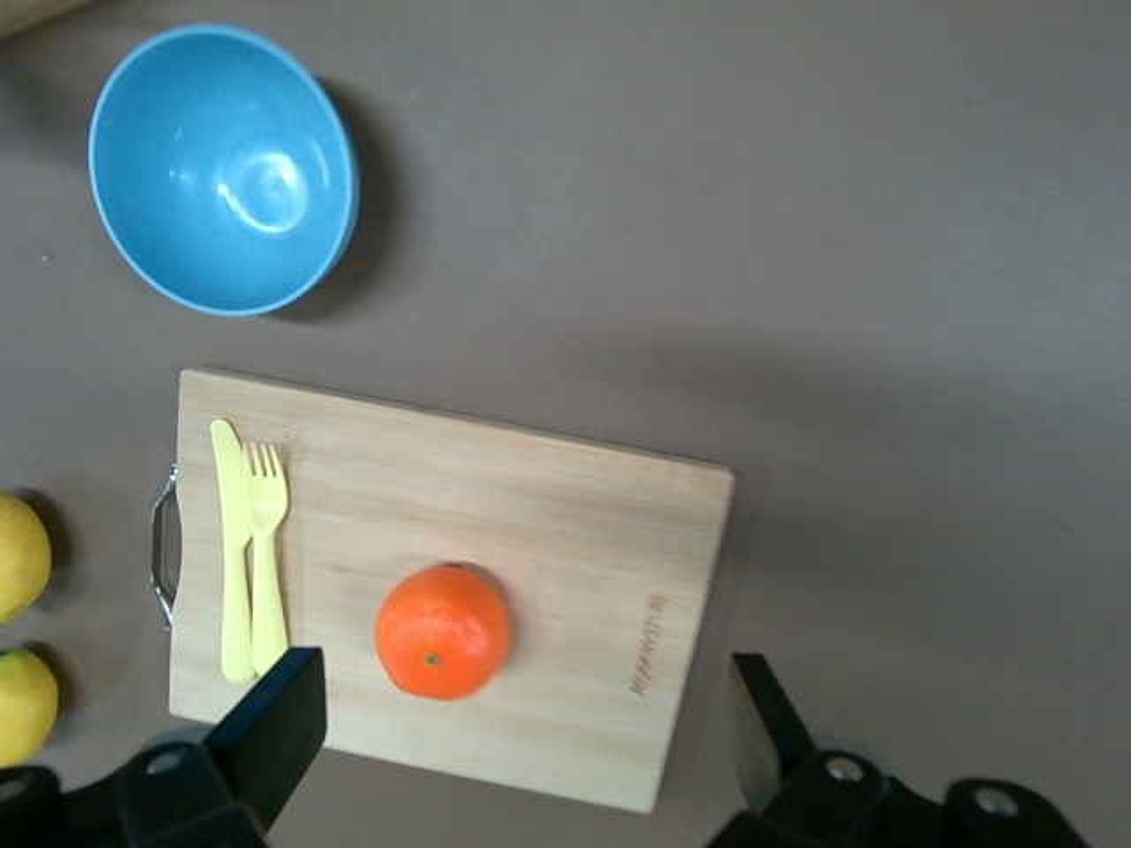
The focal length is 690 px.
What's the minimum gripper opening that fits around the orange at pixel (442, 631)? Around 7.2 centimetres, I'd say.
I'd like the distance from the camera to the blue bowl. The camera is 36.5 centimetres from the blue bowl.
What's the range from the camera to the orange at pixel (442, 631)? The orange at pixel (442, 631) sits about 37.2 centimetres away.
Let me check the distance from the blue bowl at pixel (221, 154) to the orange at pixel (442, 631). ~28.3 centimetres
